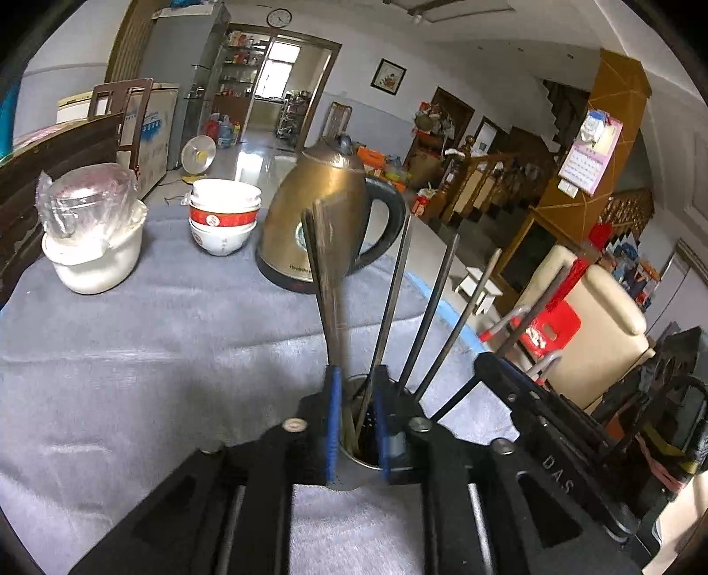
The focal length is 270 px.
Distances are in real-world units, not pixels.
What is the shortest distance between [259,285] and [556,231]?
2131 mm

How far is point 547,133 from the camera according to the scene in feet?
11.352

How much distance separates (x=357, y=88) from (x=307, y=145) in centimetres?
130.3

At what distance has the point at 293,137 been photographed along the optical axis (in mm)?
4021

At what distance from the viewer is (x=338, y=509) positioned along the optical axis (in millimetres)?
205

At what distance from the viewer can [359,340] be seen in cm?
39.1

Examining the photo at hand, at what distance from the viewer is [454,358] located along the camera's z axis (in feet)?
1.407

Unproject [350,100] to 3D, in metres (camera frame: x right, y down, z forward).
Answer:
(-0.042, -3.300, 3.509)

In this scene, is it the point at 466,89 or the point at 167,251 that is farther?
the point at 466,89

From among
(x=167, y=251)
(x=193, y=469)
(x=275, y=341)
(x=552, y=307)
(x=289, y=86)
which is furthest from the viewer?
(x=289, y=86)

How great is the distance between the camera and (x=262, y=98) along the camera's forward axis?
3412 millimetres

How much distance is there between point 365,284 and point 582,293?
1.567 metres

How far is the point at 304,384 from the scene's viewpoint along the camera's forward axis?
305mm

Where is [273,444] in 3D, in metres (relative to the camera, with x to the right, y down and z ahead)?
(-0.024, 0.042, 0.071)

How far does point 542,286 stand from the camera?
1.518 metres

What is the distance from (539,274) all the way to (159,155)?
9.937 ft

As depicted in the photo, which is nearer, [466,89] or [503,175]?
[503,175]

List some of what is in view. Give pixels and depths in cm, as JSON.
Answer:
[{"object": "wider flat-handled utensil", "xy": [330, 283], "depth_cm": 15.5}, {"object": "grey-clothed tabletop", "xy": [133, 354], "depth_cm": 23.6}]
